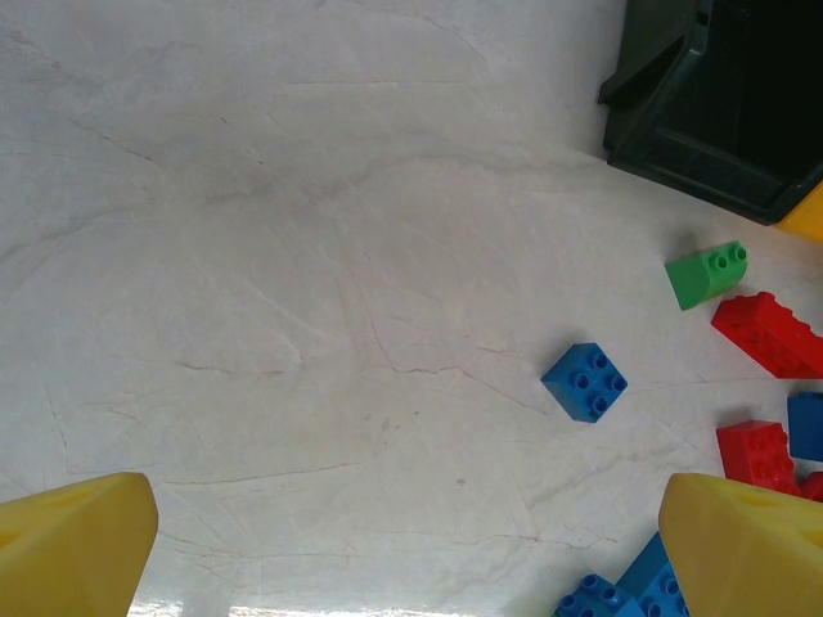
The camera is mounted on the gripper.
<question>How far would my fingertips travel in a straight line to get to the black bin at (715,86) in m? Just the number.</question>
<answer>0.381</answer>
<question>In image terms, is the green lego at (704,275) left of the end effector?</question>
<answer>No.</answer>
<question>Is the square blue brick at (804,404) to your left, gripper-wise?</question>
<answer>No.</answer>
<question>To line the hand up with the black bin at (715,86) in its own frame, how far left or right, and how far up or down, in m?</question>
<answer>0.215 to the right, 0.060 up</answer>
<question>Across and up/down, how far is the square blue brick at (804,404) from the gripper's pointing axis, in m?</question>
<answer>0.259 to the right, 0.124 down</answer>
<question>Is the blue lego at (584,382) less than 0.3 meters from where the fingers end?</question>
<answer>Yes.</answer>
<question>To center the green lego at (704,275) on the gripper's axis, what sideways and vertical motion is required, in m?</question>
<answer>0.174 to the right, 0.037 down</answer>
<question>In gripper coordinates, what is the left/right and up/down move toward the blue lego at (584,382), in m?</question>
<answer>0.096 to the right, 0.081 down</answer>
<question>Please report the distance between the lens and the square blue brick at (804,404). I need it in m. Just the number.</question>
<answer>0.323</answer>
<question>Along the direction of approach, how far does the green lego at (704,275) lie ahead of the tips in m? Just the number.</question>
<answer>0.202</answer>
